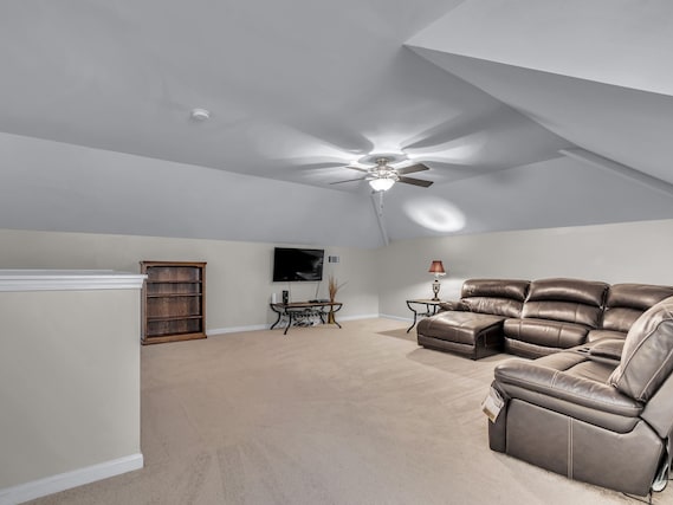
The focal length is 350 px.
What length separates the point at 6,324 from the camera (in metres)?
1.76

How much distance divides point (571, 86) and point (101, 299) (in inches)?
114

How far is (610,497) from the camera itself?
1958 mm

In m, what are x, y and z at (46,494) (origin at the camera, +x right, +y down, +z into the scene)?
(-1.55, 1.29, 1.80)

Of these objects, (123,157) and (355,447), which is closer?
(355,447)

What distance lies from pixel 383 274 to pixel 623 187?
462 centimetres

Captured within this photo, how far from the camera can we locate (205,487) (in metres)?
1.91

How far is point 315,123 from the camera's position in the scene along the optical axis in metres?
3.30

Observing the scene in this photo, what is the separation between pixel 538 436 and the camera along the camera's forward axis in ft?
7.22

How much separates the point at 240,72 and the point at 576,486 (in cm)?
331

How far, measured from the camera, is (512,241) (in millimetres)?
5932

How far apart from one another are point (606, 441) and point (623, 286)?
3.31 metres

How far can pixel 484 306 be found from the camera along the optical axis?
556cm

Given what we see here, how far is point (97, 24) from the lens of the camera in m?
1.93

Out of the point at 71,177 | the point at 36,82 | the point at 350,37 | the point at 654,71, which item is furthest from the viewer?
the point at 71,177

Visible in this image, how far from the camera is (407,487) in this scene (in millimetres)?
1972

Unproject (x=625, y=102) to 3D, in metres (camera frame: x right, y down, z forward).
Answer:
(1.53, -0.80, 1.94)

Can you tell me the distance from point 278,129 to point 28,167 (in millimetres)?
2860

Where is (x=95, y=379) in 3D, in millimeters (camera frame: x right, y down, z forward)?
(-1401, 733, 1971)

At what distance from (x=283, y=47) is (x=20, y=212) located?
4.20m

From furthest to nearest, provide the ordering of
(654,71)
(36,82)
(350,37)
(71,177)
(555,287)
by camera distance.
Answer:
(555,287) → (71,177) → (36,82) → (350,37) → (654,71)

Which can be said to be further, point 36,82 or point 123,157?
point 123,157

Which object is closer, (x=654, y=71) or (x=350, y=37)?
(x=654, y=71)
